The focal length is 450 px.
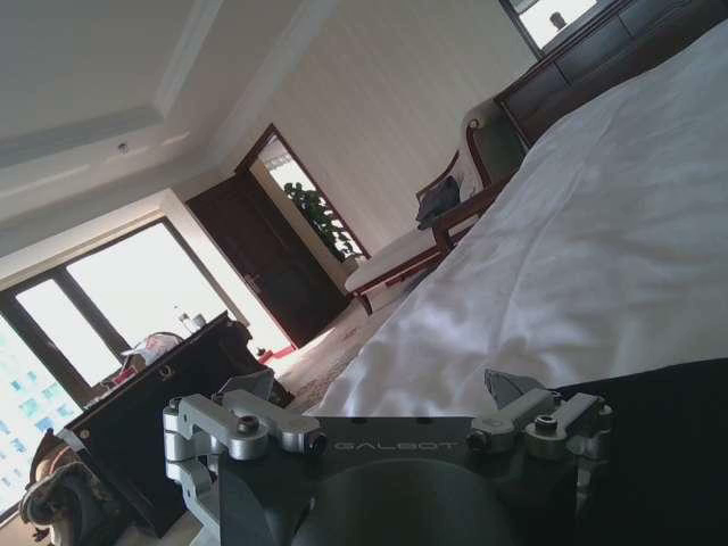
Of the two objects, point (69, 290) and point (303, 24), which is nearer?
point (303, 24)

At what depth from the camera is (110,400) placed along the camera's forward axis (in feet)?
8.15

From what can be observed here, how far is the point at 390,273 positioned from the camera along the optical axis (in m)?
3.63

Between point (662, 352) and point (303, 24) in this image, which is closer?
point (662, 352)

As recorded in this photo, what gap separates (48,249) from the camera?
3985mm

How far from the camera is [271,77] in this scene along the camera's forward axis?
4.16m

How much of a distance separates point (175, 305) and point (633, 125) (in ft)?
15.45

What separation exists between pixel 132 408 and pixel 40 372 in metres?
2.14

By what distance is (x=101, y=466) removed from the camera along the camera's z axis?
236.6 cm

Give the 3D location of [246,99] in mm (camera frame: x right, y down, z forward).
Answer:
(-1101, -1753, 4363)

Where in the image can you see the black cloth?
(672, 455)

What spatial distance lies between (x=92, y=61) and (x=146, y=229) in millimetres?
2288

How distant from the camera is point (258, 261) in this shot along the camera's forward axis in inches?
188.31

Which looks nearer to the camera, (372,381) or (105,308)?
(372,381)

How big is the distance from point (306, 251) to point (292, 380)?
1.85 meters

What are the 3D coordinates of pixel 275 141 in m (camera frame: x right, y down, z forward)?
(-0.869, -1.434, 4.688)

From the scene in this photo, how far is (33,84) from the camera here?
8.781 feet

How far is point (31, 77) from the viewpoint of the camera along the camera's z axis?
262.1cm
